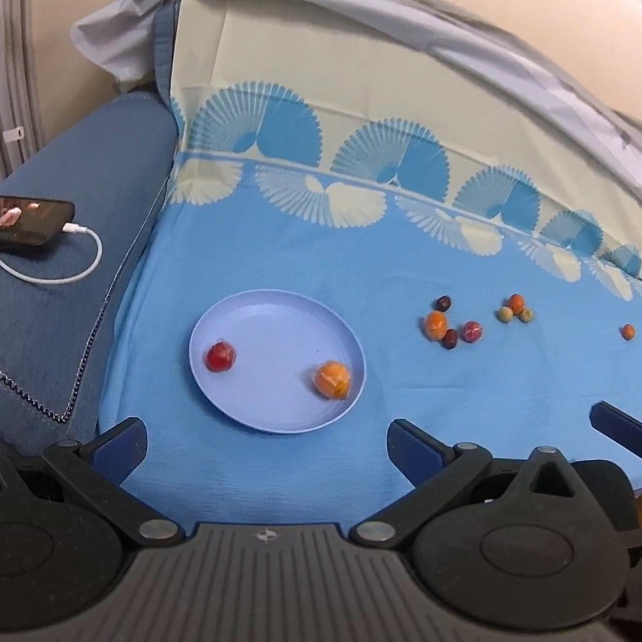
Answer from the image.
In the real scene, the blue sofa armrest located at column 46, row 258 and the backrest located at column 379, row 100 are separated by 66.6 cm, point to point.
Between the phone and the pale blue plate, the more distant from the lens is the pale blue plate.
The blue sofa armrest appears at a camera distance of 28.6 cm.
The pale blue plate has a width of 19.9 cm.
When the red fruit and the backrest are compared by distance to the camera, the closer is the red fruit.
